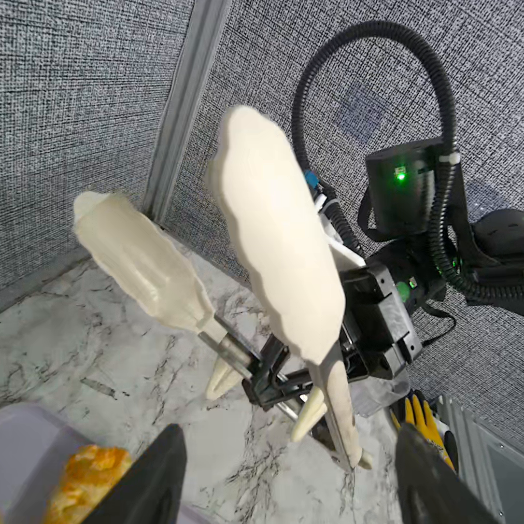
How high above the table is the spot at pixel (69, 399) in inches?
0.0 inches.

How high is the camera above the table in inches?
16.4 inches.

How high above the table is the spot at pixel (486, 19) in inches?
20.2 inches.

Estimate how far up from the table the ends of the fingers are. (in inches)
13.0 inches.

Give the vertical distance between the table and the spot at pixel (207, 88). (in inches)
9.6 inches.

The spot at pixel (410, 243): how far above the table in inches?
12.9 inches.

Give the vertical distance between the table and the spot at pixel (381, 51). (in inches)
16.7 inches.

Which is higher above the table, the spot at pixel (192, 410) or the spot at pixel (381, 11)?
The spot at pixel (381, 11).

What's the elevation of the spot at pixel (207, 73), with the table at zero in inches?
10.4 inches.

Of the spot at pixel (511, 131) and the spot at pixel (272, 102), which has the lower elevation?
The spot at pixel (272, 102).

